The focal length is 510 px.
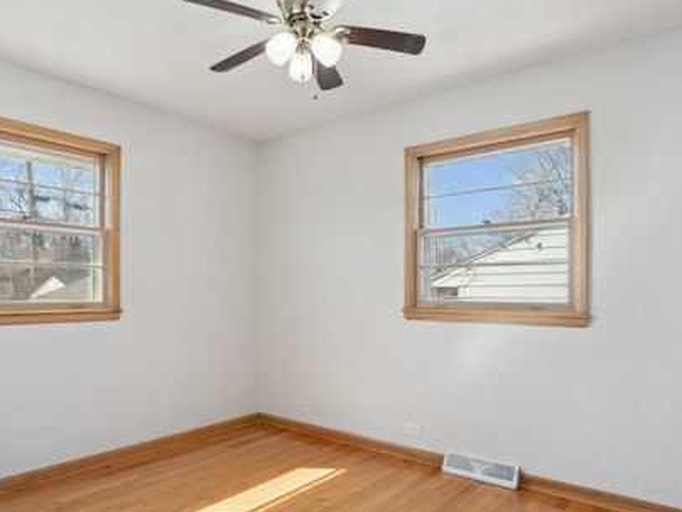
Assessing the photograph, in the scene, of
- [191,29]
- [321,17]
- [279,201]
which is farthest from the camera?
[279,201]

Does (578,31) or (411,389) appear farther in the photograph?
(411,389)

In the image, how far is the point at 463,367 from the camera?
357cm

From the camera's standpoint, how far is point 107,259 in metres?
3.70

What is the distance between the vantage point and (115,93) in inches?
147

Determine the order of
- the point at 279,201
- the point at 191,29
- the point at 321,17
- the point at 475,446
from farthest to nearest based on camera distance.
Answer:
the point at 279,201
the point at 475,446
the point at 191,29
the point at 321,17

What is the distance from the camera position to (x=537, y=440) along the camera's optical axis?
10.6ft

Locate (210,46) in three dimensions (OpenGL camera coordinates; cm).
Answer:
(-78, 123, -303)

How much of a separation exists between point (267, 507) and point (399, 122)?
290 centimetres

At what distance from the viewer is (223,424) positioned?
440 cm

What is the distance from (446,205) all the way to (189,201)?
2124mm

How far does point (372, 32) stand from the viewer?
88.9 inches

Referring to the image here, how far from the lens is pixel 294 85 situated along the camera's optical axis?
11.9 feet

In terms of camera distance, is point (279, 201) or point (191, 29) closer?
point (191, 29)

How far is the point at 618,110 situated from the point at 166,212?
325 centimetres

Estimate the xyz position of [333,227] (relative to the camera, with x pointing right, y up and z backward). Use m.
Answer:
(-0.07, 0.24, -4.37)

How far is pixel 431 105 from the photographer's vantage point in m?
3.86

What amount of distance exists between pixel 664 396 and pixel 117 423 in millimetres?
3580

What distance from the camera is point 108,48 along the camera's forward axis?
3.04 m

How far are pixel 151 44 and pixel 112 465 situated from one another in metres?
2.84

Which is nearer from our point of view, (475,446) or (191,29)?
(191,29)

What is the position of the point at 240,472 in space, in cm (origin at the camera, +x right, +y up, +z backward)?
(-71, -152, -343)

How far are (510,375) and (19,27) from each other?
3593mm
